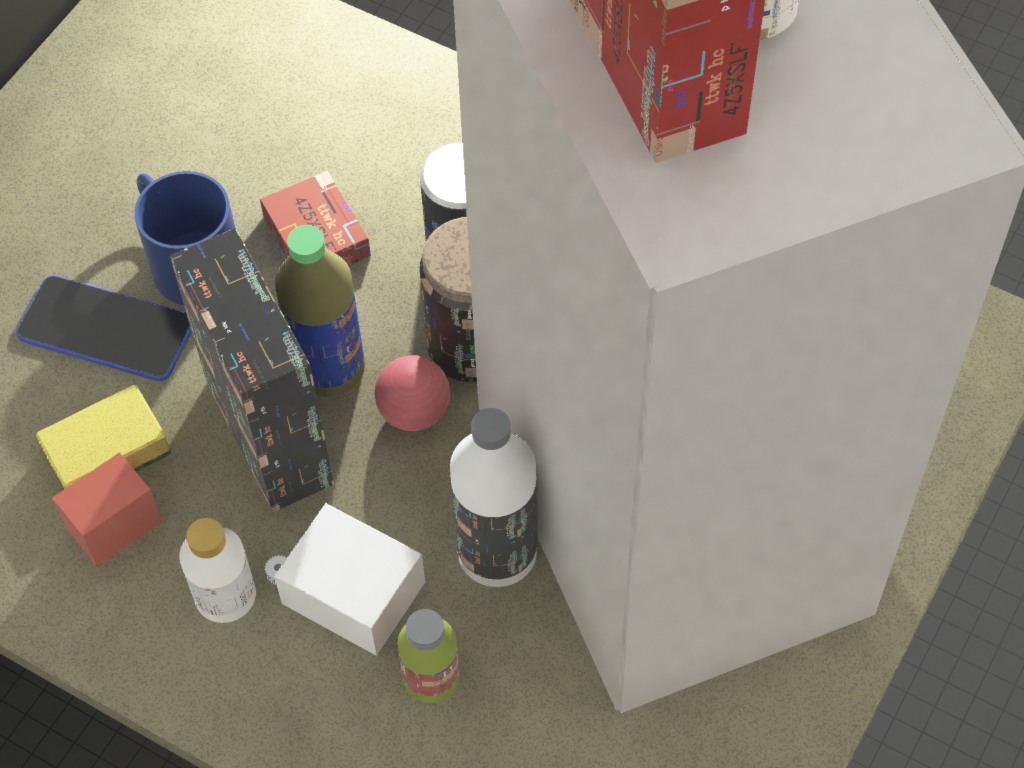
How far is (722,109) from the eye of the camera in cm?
109.8

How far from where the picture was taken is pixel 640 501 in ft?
4.226

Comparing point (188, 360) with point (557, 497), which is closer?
point (557, 497)

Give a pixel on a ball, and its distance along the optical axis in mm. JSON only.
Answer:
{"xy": [412, 393], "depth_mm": 1699}

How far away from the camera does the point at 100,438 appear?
1.714 metres

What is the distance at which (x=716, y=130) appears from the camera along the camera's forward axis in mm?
1113

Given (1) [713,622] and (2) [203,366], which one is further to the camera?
(2) [203,366]

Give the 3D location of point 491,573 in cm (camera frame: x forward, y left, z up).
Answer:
(164.9, 1.7, -15.9)

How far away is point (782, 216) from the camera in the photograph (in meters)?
1.098

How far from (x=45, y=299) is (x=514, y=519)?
1.753ft

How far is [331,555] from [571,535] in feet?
0.706

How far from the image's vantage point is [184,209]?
6.002 feet

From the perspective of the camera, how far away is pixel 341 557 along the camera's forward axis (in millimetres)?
1626

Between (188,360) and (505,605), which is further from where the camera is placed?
(188,360)

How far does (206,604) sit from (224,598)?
0.021 metres

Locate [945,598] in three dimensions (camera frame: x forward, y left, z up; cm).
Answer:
(251.7, -55.6, -27.5)

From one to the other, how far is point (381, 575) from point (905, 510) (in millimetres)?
431

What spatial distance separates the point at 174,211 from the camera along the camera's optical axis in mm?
1827
